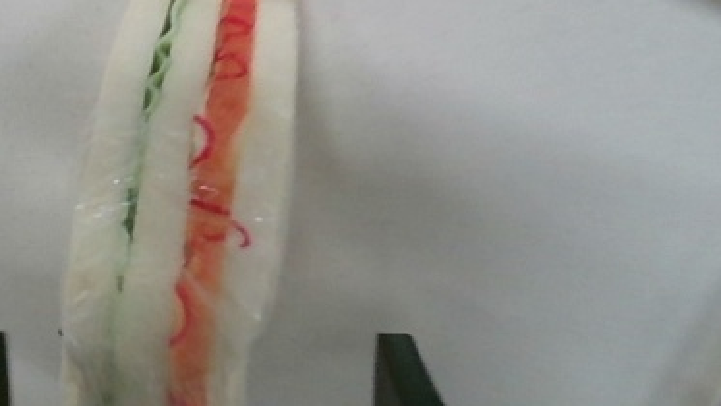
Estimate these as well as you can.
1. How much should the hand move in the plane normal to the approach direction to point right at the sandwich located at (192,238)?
0.1 centimeters left / 2.4 centimeters up
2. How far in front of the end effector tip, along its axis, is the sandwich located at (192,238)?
approx. 0.8 centimeters
